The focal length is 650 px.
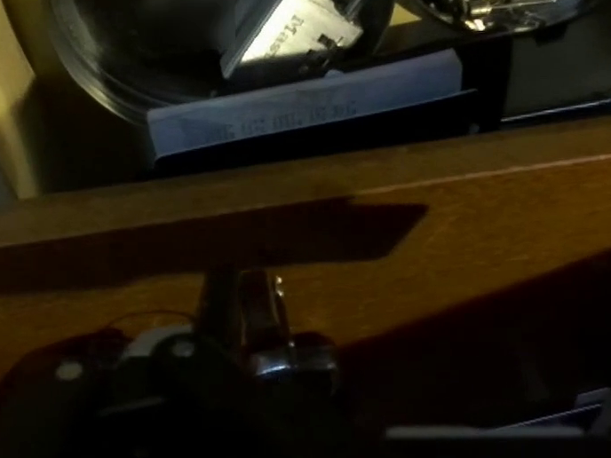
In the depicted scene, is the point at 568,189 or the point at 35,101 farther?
the point at 35,101

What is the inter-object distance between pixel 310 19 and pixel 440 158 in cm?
9.9

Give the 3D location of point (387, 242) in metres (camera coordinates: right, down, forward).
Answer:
(0.024, 0.004, 0.194)

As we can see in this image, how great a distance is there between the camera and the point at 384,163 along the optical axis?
0.592 ft

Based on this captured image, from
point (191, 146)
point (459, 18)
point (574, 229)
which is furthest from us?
point (459, 18)

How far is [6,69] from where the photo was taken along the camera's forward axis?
0.742ft

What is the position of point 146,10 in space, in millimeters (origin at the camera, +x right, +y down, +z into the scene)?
(-62, -86, 250)

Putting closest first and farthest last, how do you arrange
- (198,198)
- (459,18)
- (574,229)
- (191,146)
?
(198,198), (574,229), (191,146), (459,18)

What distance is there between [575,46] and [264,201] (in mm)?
200

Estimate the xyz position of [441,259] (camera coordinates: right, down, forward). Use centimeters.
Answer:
(4.2, 1.0, 20.6)

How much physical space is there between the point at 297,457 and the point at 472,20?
9.32 inches

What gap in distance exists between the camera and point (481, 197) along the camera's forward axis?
18.5 cm

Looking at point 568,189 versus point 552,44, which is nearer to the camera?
point 568,189

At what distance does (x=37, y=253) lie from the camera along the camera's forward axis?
0.169 m

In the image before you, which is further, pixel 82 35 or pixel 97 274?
pixel 82 35

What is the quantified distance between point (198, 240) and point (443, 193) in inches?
2.70

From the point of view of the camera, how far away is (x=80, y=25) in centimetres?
24.7

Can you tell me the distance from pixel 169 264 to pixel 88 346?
1.91 inches

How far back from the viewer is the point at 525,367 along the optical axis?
0.906ft

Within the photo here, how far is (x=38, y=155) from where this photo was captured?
0.248 m

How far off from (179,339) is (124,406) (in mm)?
15

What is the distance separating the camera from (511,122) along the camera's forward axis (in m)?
0.323

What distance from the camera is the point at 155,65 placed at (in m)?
0.267
